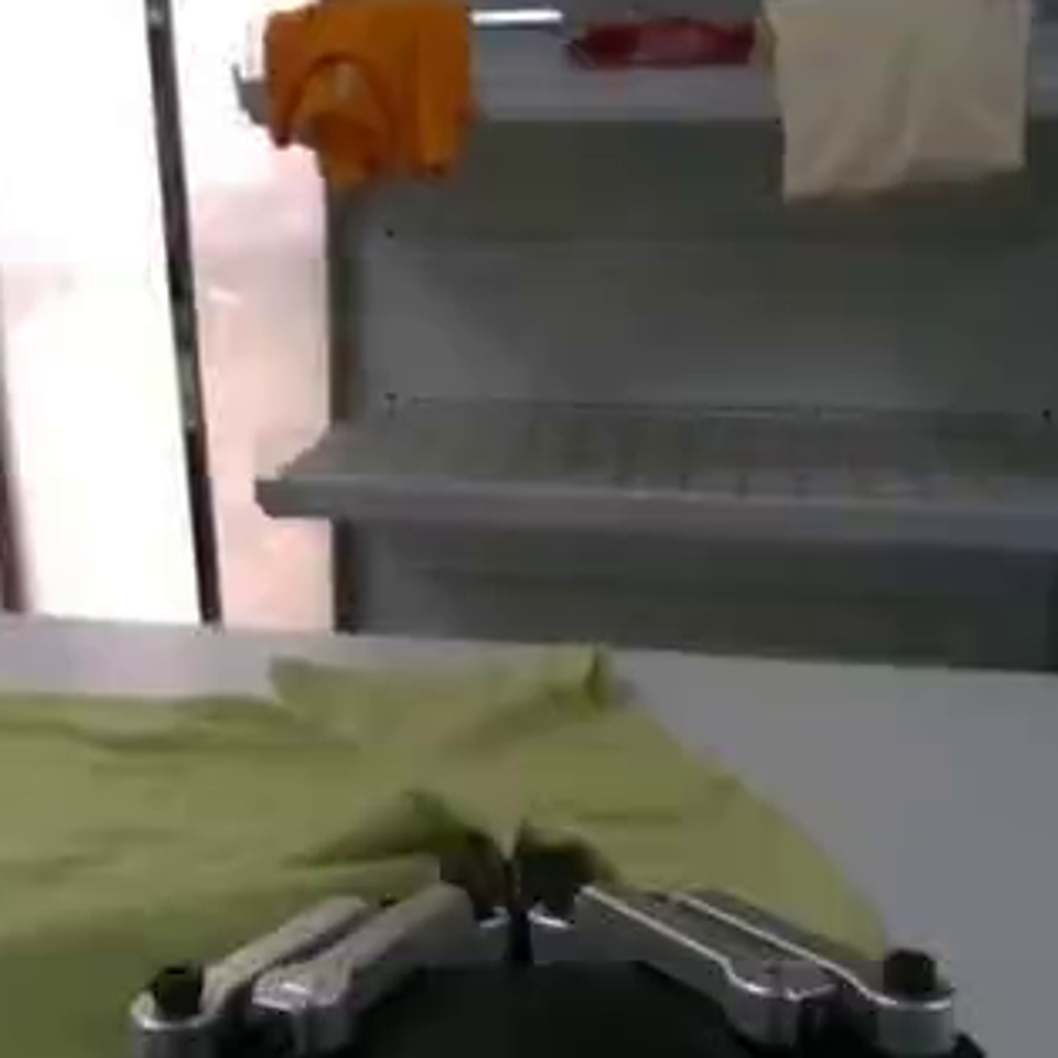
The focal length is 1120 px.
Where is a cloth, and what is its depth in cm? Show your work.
Location: (895, 65)
Edge pixels: (777, 95), (1026, 95)
Span in pixels = 1026 − 777 = 249 px
True span ≈ 19.6 cm
Distance = focal length × true span / span in pixels = 1120 × 19.6 / 249 = 88.2 cm
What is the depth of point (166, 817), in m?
0.390
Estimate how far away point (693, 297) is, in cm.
132.6
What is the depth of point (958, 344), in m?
1.296
